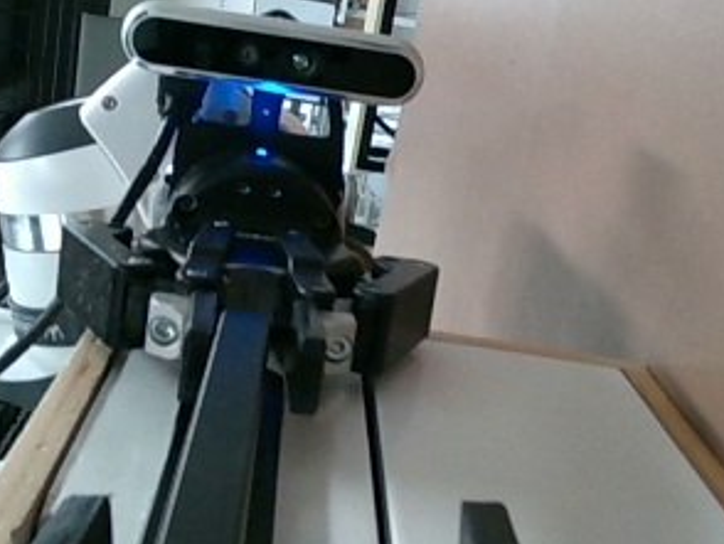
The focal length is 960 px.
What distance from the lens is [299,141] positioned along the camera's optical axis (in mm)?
335

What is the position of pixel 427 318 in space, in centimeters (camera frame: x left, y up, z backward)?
(-2.3, -1.6, -34.6)

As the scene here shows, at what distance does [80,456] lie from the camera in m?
0.240

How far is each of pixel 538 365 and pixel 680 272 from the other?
6.5cm

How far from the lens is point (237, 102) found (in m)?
0.333

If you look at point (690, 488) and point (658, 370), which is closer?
point (690, 488)

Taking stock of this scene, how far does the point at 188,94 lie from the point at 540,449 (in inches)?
6.75

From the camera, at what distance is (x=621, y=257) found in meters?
0.430

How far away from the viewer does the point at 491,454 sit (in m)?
0.288

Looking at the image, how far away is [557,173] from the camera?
54.4cm

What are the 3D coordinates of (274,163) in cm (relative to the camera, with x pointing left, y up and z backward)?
(3.0, 3.8, -32.7)

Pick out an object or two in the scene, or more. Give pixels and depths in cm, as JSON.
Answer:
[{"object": "handle", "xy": [213, 466], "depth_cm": 18.4}]

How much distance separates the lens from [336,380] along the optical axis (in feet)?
1.017

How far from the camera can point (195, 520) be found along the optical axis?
0.168 meters

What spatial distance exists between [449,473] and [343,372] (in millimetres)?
59

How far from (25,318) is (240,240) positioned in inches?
9.54

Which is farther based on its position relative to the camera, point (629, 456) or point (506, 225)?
point (506, 225)
